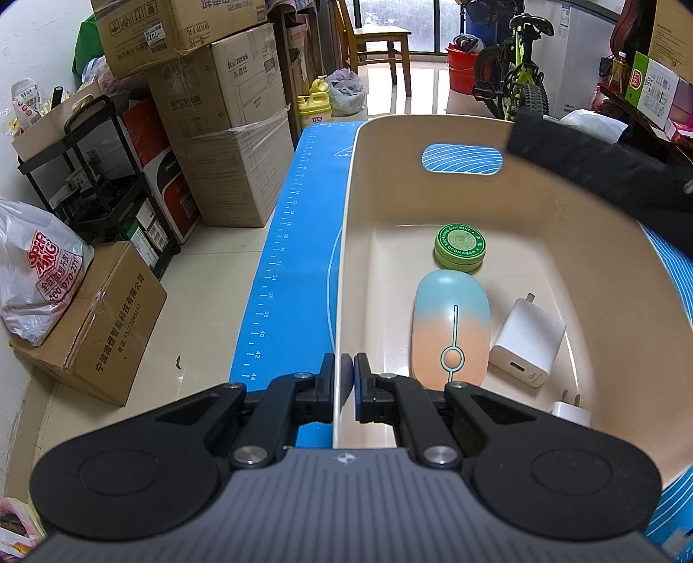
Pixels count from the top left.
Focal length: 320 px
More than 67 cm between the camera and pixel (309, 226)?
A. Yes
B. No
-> B. No
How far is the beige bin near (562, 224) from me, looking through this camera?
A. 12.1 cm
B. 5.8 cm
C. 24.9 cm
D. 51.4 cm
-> C. 24.9 cm
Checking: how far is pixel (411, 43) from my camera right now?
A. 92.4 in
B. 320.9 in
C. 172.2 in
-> A. 92.4 in
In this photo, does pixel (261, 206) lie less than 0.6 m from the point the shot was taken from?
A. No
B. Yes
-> A. No
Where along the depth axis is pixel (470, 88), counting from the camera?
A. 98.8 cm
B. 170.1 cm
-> B. 170.1 cm
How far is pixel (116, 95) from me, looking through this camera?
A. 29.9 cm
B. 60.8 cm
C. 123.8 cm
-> B. 60.8 cm
